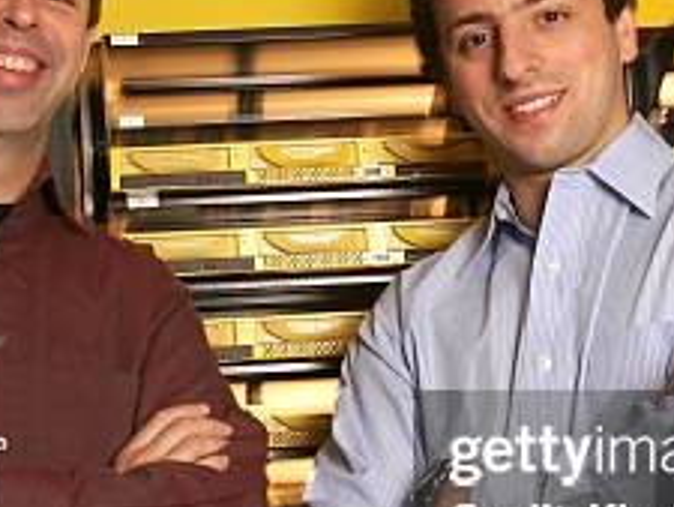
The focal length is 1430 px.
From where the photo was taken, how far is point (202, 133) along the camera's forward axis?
8.55ft

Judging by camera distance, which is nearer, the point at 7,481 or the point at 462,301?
the point at 7,481

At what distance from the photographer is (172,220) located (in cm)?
254

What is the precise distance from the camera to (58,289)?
195 centimetres

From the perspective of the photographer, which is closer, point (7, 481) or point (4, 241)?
point (7, 481)

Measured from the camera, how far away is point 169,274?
6.97 feet

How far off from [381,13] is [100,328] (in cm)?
99

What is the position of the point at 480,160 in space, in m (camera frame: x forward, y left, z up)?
(2.54, -0.25, 0.16)

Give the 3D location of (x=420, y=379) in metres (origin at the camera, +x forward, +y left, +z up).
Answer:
(1.98, -0.11, -0.17)

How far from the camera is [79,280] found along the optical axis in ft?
6.50

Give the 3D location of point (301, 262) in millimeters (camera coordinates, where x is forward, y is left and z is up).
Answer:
(2462, 63, -16)

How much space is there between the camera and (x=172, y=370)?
1.96 metres

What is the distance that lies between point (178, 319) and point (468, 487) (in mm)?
504

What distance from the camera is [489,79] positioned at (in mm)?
1932

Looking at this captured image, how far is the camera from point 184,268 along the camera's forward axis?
2.45m

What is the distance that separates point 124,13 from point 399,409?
1.05 m

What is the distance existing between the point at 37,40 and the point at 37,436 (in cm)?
55

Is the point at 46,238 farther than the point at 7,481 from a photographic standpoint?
Yes

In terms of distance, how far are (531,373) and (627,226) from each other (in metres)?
0.24

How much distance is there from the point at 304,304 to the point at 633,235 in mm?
823

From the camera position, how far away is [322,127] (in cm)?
264
